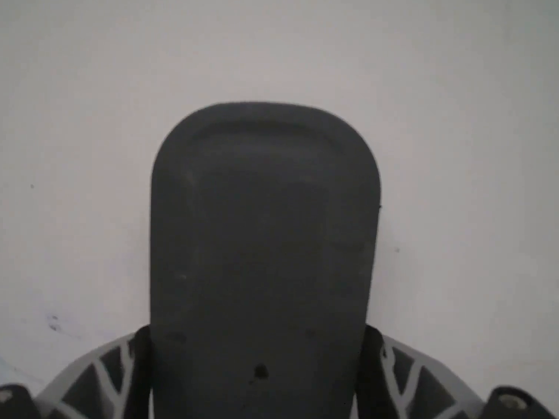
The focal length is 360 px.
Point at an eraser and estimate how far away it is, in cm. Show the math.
Position in the image: (265, 299)
Edges: (150, 303), (367, 307)
Span in pixels = √((367 - 150)² + (307 - 303)²) = 217 px
True span ≈ 5.8 cm
Distance from the camera = focal length × true span / span in pixels = 360 × 5.8 / 217 = 9.6 cm
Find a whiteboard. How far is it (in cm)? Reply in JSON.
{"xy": [508, 130], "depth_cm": 9.9}
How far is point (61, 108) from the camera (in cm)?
11.2
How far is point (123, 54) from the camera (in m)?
0.11
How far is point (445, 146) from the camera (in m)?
0.10
